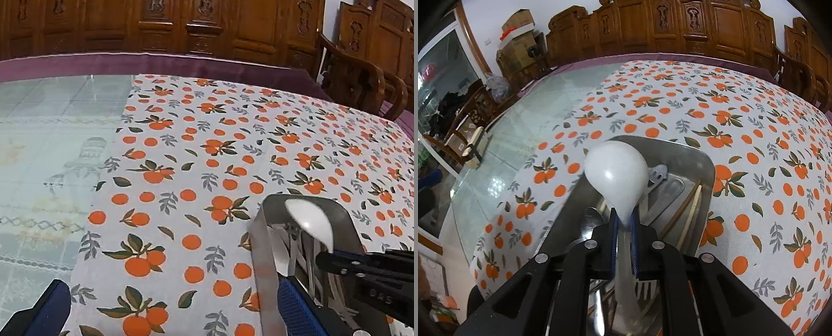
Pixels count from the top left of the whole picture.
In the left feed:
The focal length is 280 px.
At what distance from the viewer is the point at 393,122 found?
0.774 metres

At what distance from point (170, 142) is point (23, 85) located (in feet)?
1.554

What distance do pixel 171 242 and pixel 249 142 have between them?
252 millimetres

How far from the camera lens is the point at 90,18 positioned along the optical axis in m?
1.098

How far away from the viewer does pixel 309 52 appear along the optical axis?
1250mm

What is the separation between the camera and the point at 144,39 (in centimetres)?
117.5

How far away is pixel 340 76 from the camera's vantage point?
3.386 feet

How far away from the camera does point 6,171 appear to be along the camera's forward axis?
349 mm

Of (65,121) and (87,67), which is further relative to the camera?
(87,67)

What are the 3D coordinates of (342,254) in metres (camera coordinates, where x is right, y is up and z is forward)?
(0.134, -0.079, 0.237)

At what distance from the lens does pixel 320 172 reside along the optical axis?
17.93 inches

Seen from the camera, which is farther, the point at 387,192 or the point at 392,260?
the point at 387,192

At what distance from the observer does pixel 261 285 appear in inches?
10.24

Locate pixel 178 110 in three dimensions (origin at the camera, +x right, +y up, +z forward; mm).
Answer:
(-53, 115, 537)

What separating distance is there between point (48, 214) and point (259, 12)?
1266 millimetres

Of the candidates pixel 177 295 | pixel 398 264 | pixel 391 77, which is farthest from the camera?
pixel 391 77

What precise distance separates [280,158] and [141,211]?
0.258m
